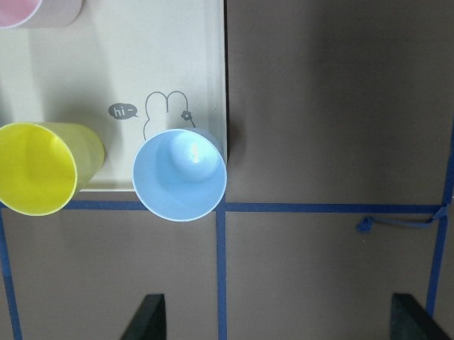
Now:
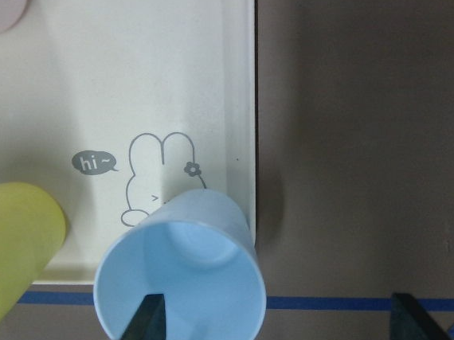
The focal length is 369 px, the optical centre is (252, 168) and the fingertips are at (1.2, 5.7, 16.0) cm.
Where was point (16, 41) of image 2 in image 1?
[73, 31]
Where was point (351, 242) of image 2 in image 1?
[290, 166]
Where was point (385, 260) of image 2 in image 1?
[314, 178]
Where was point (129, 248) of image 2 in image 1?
[149, 153]
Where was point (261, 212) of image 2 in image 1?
[231, 144]
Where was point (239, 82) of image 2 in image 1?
[215, 58]
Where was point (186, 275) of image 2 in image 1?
[182, 183]
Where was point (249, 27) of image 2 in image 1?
[221, 22]
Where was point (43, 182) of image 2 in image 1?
[90, 124]
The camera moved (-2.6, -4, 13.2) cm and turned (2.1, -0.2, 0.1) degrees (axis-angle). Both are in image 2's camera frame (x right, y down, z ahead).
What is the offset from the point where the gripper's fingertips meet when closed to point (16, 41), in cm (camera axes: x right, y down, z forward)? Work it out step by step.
In image 1: (73, 31)
Lens distortion: small
Without the rotation = (73, 31) rotated by (-2.1, 0.2, -0.1) degrees = (77, 47)
Parallax in x = 77 - 16 = 61 px
Pixels from centre = 77 - 252 = -175 px
Depth = (focal length * move right - pixels from centre * move ahead) / parallax = (369 * (-2.6) - (-175) * 13.2) / 61 = (-959.4 - (-2310)) / 61 = 1350.6 / 61 = 22.1 cm
Right of the camera = (x - centre x) * depth / focal length = (16 - 252) * 22.1 / 369 = -14.1 cm
Down from the camera = (y - centre y) * depth / focal length = (41 - 168) * 22.1 / 369 = -7.6 cm
Offset = (right, down, depth) - fingertips = (-14.1, -7.6, 22.1) - (1.2, 5.7, 16.0) = (-15.3, -13.3, 6.1) cm
Would closing now pinch that exact spot? no
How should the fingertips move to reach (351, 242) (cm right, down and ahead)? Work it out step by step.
In image 1: (290, 166)
Lens distortion: small
Without the rotation = (290, 166) rotated by (-2.1, 0.2, -0.1) degrees = (291, 179)
Parallax in y = 179 - 242 = -63 px
Pixels from centre = 179 - 168 = 11 px
Depth = (focal length * move down - pixels from centre * move ahead) / parallax = (369 * (-4) - 11 * 13.2) / (-63) = (-1476 - 145.2) / (-63) = -1621.2 / (-63) = 25.7 cm
Right of the camera = (x - centre x) * depth / focal length = (351 - 252) * 25.7 / 369 = 6.9 cm
Down from the camera = (y - centre y) * depth / focal length = (242 - 168) * 25.7 / 369 = 5.2 cm
Offset = (right, down, depth) - fingertips = (6.9, 5.2, 25.7) - (1.2, 5.7, 16.0) = (5.7, -0.5, 9.7) cm
Would closing now pinch that exact spot? no
